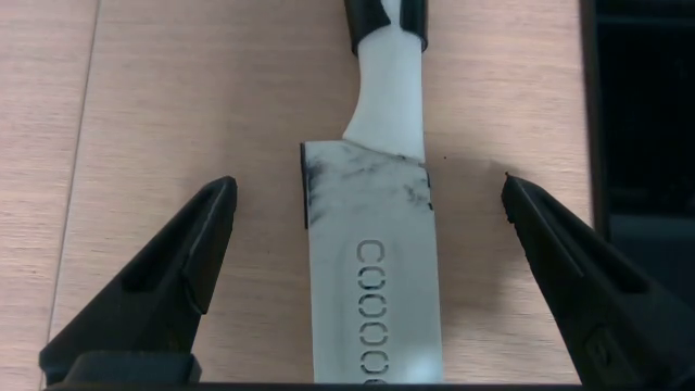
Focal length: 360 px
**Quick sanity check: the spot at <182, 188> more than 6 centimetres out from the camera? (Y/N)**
Y

